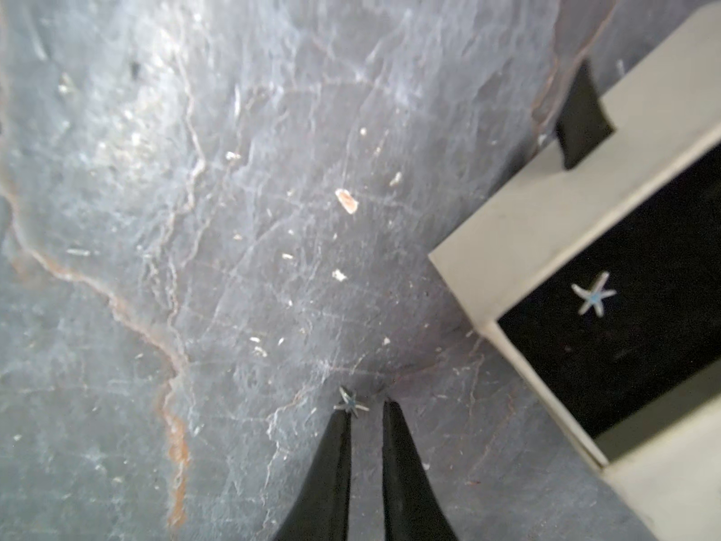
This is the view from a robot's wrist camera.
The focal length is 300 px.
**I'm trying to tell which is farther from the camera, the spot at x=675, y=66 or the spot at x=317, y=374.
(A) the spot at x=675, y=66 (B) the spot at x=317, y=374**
(B) the spot at x=317, y=374

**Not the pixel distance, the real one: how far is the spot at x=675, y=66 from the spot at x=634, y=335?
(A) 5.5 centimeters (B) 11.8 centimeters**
(A) 5.5 centimeters

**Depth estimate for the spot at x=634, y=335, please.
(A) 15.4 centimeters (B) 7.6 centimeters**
(B) 7.6 centimeters

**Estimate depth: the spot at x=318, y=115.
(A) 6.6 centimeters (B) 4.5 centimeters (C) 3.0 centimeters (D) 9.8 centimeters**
(A) 6.6 centimeters

